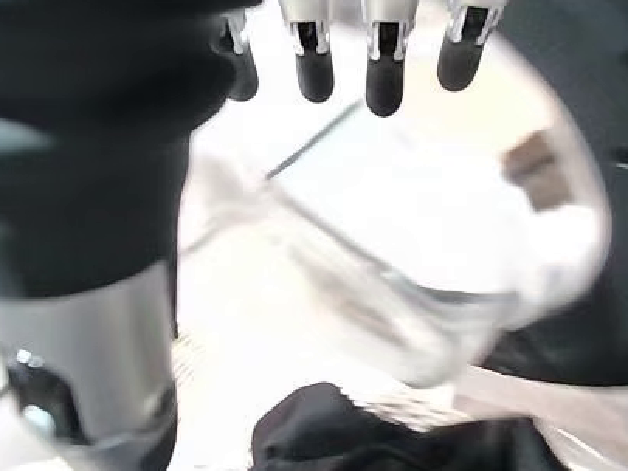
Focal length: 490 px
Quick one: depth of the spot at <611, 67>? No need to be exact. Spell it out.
nineteen centimetres
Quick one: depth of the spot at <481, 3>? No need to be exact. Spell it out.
thirteen centimetres
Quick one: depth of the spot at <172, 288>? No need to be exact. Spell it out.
eight centimetres
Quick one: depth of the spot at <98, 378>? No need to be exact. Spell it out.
seven centimetres
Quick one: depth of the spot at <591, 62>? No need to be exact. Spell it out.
nineteen centimetres
